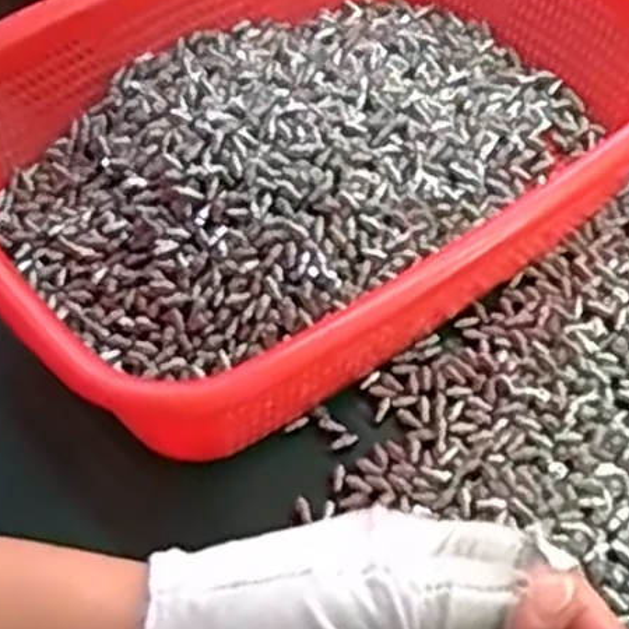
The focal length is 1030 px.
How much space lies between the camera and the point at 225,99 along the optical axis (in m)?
0.416

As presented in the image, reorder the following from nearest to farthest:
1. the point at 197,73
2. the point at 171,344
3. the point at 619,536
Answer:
1. the point at 619,536
2. the point at 171,344
3. the point at 197,73

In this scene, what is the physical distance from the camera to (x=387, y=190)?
15.98 inches

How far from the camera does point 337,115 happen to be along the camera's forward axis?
0.421 m

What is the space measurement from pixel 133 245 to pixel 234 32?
0.129 m

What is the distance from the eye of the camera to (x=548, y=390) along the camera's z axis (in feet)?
1.244

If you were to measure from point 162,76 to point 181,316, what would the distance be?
12.0 centimetres

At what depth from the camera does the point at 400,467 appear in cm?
36.7

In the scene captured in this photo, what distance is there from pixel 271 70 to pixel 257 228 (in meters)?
0.091

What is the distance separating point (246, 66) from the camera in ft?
1.449

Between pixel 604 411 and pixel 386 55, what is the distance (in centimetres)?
20.1

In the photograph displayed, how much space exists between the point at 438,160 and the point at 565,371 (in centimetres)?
10.3

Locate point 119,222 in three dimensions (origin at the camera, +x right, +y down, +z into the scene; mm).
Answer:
(-77, -36, 403)

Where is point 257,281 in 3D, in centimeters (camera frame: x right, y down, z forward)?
(-2.1, -1.2, 38.4)

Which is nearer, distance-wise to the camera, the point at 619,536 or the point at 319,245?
the point at 619,536

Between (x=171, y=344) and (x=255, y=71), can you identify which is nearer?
(x=171, y=344)

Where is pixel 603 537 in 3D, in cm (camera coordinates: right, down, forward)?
(9.3, 7.2, 34.1)

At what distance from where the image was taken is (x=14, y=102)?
1.395ft

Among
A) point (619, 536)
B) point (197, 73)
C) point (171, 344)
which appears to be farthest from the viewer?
point (197, 73)

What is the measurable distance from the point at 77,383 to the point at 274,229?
10.5cm

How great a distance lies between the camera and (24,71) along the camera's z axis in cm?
42.1

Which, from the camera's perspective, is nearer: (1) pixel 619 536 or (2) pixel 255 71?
(1) pixel 619 536

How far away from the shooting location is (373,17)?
50.5 centimetres
